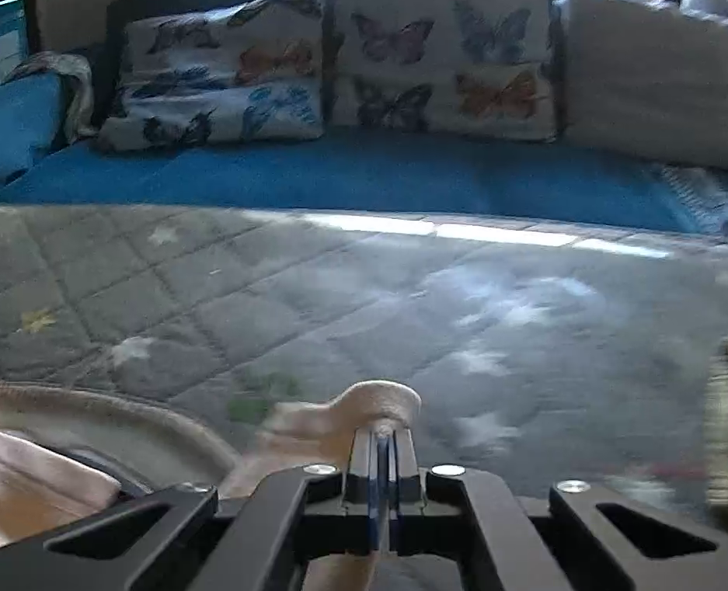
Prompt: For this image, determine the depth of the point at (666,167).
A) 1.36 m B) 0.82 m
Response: A

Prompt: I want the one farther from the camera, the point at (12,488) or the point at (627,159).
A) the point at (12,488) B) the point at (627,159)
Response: B

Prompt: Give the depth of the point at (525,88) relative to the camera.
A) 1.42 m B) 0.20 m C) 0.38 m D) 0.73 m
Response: A

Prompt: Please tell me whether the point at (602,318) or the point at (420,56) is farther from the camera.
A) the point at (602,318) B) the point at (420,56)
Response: B

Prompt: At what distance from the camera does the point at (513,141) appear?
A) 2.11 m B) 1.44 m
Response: B

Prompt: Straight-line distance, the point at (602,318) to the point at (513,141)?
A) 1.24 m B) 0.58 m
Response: A

